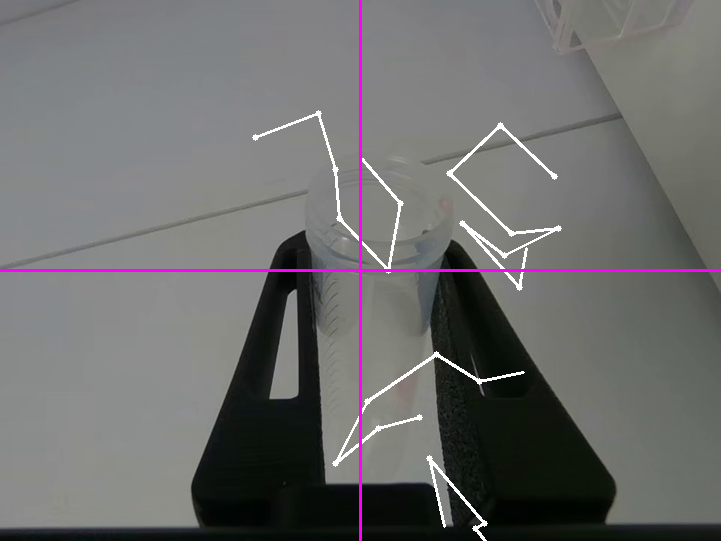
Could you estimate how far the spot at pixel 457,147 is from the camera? ~420 millimetres.
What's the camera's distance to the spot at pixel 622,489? ~309 millimetres.
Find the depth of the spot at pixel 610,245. ~372 millimetres.
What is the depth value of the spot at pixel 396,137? ~433 millimetres.
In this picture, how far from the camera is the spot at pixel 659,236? ~371 millimetres.
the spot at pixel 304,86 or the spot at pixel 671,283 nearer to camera The spot at pixel 671,283.
